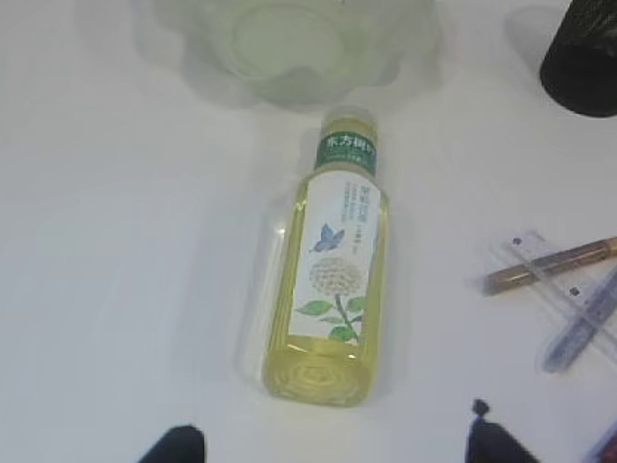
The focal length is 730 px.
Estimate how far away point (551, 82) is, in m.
0.593
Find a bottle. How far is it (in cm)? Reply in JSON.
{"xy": [326, 324], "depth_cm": 37.6}
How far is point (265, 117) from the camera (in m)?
0.537
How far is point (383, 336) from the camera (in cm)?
44.8
